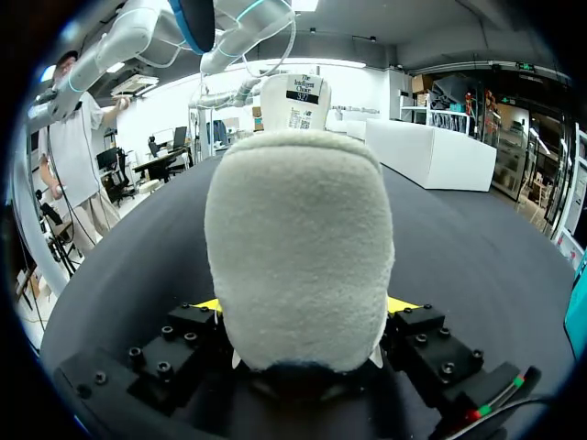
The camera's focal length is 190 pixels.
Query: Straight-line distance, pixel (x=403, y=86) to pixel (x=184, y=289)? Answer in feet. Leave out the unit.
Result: 18.2
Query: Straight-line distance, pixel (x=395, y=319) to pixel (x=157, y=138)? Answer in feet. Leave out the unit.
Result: 18.8
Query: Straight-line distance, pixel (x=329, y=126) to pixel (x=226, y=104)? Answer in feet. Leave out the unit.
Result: 4.8
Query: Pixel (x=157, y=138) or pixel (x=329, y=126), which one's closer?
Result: pixel (x=329, y=126)
